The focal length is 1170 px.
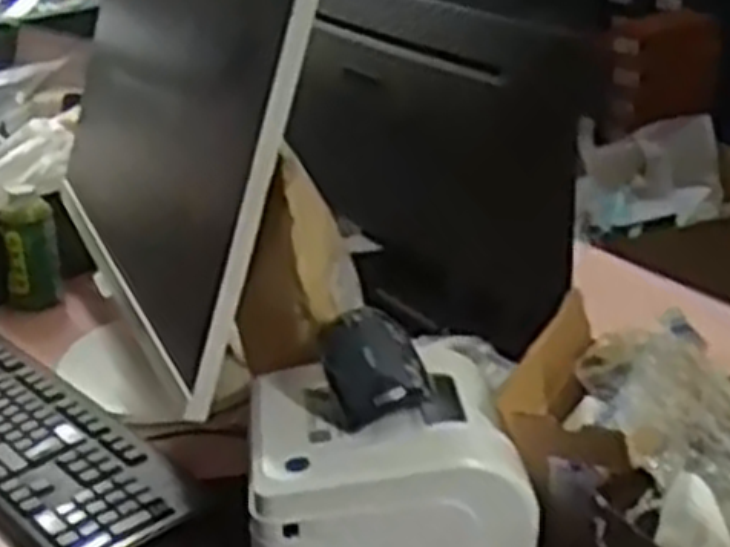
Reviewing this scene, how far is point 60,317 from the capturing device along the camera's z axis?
4.122 ft

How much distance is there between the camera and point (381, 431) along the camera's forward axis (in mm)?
820

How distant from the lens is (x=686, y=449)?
0.79 m

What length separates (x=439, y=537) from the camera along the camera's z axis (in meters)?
0.81

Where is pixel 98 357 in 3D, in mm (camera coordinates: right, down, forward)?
(-274, 87, 1185)

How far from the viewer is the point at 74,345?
3.919 ft

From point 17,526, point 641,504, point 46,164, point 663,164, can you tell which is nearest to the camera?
point 641,504

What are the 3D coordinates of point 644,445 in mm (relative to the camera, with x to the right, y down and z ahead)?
(187, 116, 809)

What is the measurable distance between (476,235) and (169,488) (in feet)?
1.06

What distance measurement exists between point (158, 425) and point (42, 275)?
0.890 ft

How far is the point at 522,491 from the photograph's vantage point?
81.9 cm

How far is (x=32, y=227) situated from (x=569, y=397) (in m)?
0.64

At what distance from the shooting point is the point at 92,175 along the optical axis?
1362 mm

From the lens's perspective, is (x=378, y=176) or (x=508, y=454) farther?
(x=378, y=176)

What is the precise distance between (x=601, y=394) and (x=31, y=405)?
1.689 ft

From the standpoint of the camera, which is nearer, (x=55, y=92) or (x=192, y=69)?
(x=192, y=69)

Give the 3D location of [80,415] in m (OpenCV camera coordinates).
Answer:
(-0.258, 0.130, 1.042)

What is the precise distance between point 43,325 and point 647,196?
1405 millimetres

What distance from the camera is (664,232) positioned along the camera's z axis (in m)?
2.14

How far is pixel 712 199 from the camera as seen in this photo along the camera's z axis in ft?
7.44

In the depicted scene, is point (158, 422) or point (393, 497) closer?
point (393, 497)

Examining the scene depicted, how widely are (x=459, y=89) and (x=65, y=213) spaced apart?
1.958 ft

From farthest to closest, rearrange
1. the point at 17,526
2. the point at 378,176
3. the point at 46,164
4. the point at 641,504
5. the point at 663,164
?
the point at 663,164 → the point at 46,164 → the point at 378,176 → the point at 17,526 → the point at 641,504
